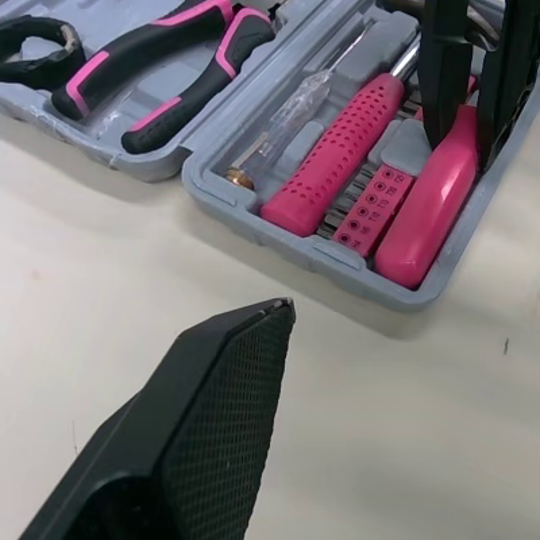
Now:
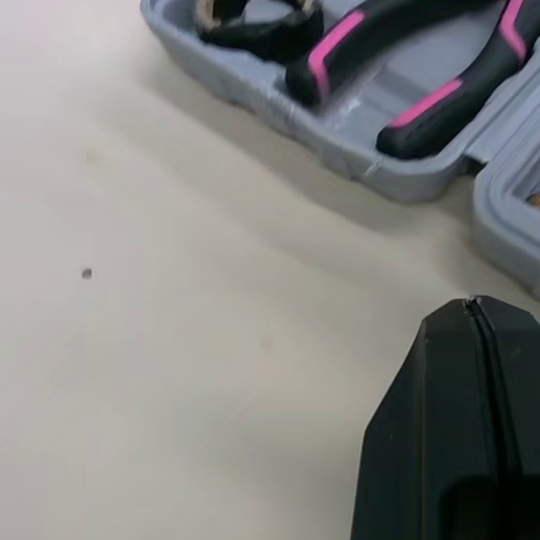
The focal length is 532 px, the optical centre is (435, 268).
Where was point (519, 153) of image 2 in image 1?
[218, 143]
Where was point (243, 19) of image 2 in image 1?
[21, 55]
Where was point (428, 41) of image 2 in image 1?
[166, 67]
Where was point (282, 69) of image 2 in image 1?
[49, 95]
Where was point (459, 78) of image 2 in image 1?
[180, 96]
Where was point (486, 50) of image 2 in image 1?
[205, 73]
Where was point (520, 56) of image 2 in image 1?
[231, 75]
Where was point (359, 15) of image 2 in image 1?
[106, 52]
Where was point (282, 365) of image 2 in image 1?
[63, 290]
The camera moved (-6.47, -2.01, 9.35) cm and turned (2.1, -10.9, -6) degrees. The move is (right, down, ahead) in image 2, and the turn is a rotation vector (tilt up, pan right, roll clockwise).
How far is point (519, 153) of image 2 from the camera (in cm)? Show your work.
In image 1: (218, 143)
Lens distortion: small
With the camera's turn undone = (218, 143) rotated by (-2.1, 10.9, 6) degrees = (342, 154)
Disparity in x = 342 - 519 = -177 px
Pixels from centre = 342 - 435 = -93 px
Depth = (focal length * move right - pixels from centre * move ahead) / disparity = (532 * (-6.47) - (-93) * 9.35) / (-177) = (-3442.04 - (-869.55)) / (-177) = -2572.49 / (-177) = 14.5 cm
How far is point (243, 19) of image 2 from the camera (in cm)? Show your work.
In image 1: (21, 55)
Lens distortion: too large to triangulate
Depth ~ 17.5 cm
